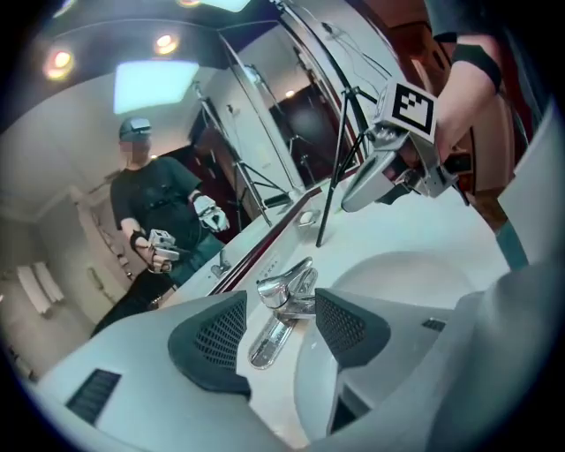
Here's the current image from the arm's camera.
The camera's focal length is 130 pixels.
The point at (342, 174) and the point at (245, 265): distance?
a. 370 millimetres
b. 197 millimetres
Answer:
a
I'd like to know the distance between the point at (312, 130) and the point at (346, 331).
a. 912 millimetres
b. 1658 millimetres
c. 3013 millimetres
Answer:
a
quick check: the point at (192, 115) or the point at (260, 162) closer to cam?
a. the point at (260, 162)
b. the point at (192, 115)
Answer:
a
How far does the point at (342, 174) lie from the point of view of this shot?
a. 359 millimetres
b. 733 millimetres
c. 1494 millimetres
d. 3048 millimetres
Answer:
a
Please report the distance between the lens and the point at (310, 341).
a. 360 millimetres
b. 202 millimetres
Answer:
b
